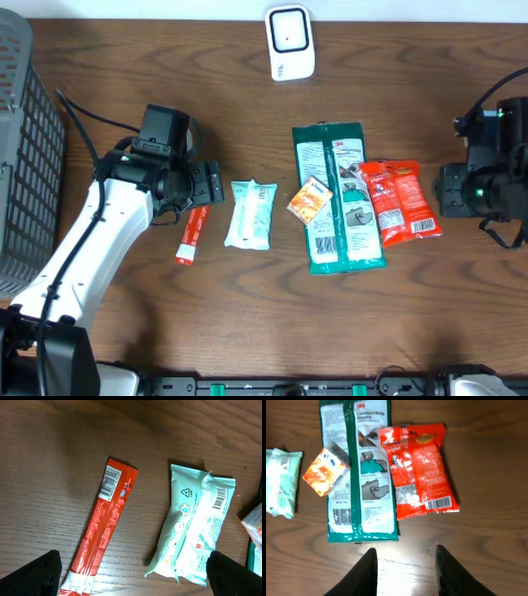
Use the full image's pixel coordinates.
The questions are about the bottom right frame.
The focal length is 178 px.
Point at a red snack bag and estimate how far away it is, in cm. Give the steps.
Location: (415, 470)
Opposite edges: (411, 424), (427, 513)
Size in the image = √((427 - 411)² + (513 - 424)²) = 90 px
True size ≈ 15.6 cm
Distance = focal length × true size / size in the image = 178 × 15.6 / 90 = 30.9 cm
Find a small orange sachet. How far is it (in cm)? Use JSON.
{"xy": [325, 473], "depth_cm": 30.7}
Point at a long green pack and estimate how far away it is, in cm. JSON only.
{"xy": [360, 470], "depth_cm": 31.9}
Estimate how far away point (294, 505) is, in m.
0.350
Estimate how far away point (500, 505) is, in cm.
31.1
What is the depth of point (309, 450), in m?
0.346
